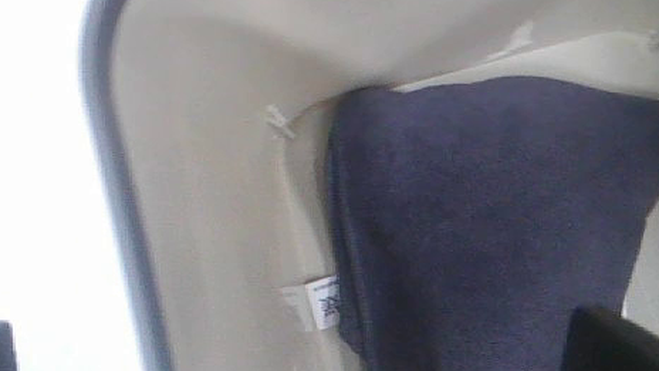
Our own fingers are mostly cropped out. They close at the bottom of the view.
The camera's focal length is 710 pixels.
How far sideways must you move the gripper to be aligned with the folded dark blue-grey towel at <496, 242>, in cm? 10.4 cm right
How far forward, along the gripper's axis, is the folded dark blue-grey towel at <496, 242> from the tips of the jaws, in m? around 0.199 m
